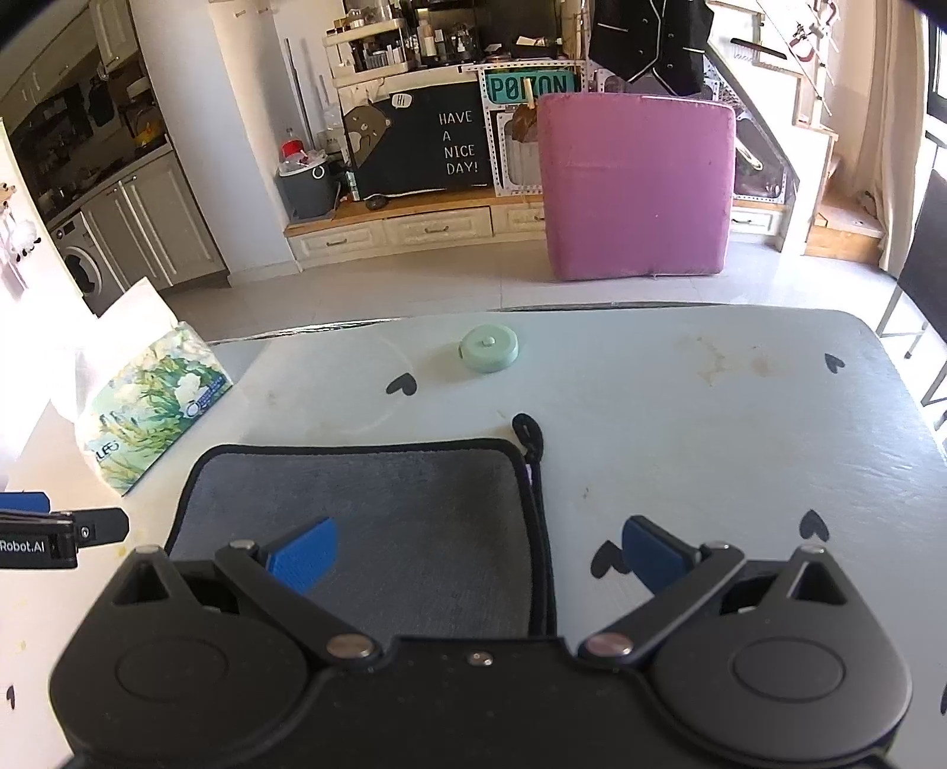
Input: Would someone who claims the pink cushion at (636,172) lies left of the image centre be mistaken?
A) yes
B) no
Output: A
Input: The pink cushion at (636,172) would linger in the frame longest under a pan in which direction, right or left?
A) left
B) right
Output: B
